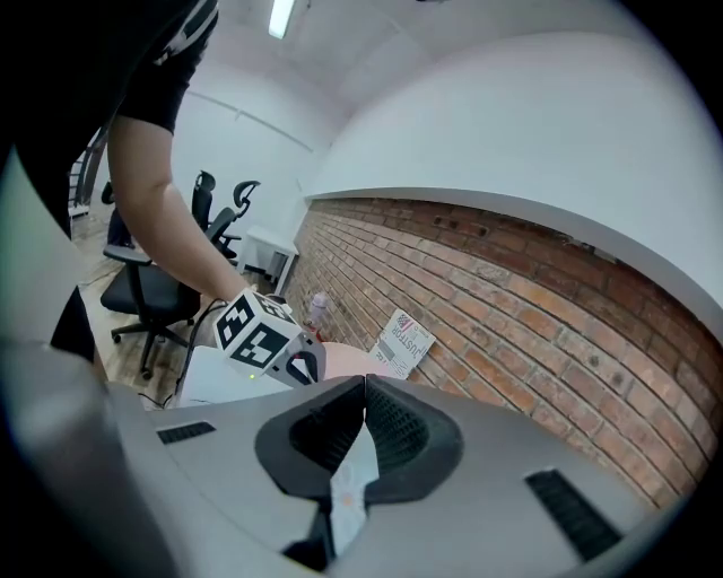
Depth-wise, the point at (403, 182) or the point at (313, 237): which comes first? The point at (403, 182).
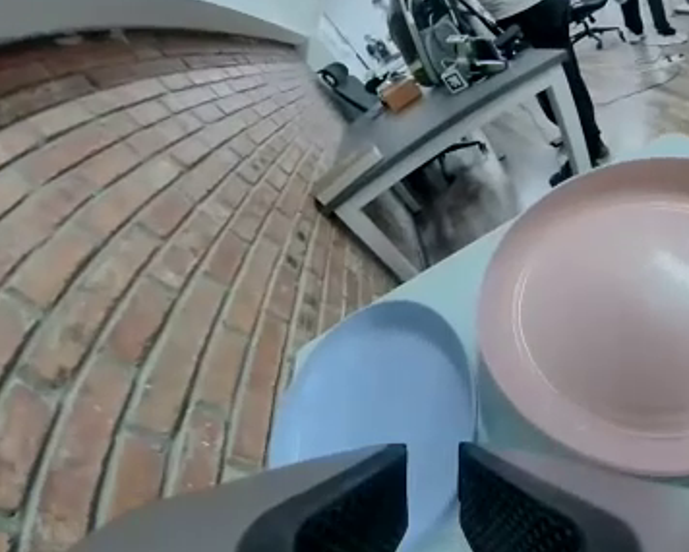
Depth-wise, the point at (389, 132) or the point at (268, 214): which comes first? The point at (268, 214).
